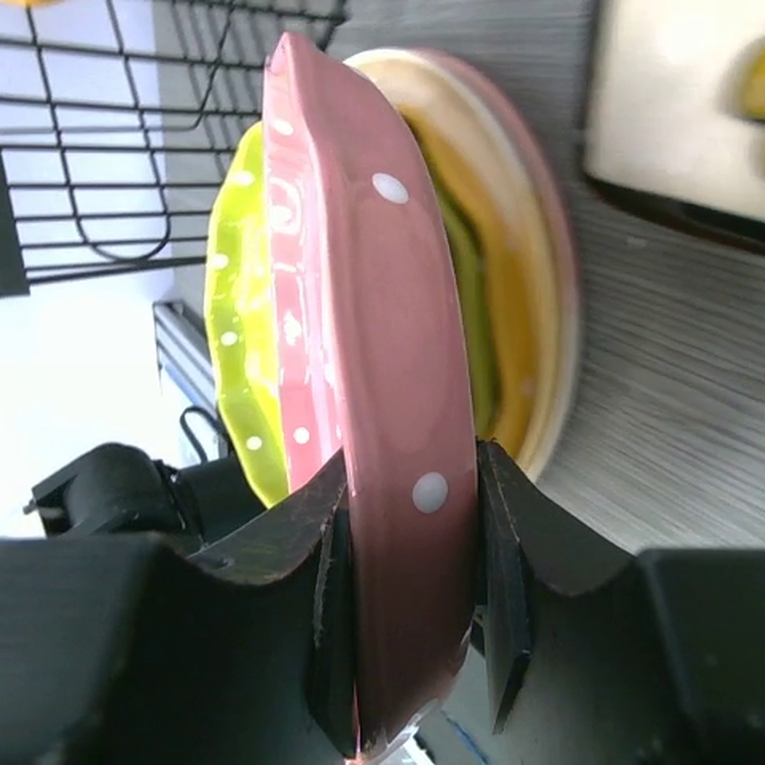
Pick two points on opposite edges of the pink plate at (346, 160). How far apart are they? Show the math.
True span ≈ 13.4 cm
Edges: (342, 63), (408, 723)
Apparent span = √((408 - 342)² + (723 - 63)²) = 663 px
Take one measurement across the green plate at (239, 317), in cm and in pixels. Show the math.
True span ≈ 15.7 cm
Edges: (230, 168), (253, 488)
Apparent span = √((253 - 230)² + (488 - 168)²) = 321 px
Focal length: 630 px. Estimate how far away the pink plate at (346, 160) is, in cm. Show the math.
Depth = focal length × true span / apparent span = 630 × 13.4 / 663 = 12.7 cm
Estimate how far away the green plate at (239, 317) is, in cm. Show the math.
Depth = focal length × true span / apparent span = 630 × 15.7 / 321 = 30.8 cm
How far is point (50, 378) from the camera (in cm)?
64.6
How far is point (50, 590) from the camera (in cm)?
3.2
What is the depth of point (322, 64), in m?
0.135
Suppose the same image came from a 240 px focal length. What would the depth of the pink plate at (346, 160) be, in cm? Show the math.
Depth = focal length × true span / apparent span = 240 × 13.4 / 663 = 4.9 cm
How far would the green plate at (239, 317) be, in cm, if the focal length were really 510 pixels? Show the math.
Depth = focal length × true span / apparent span = 510 × 15.7 / 321 = 24.9 cm
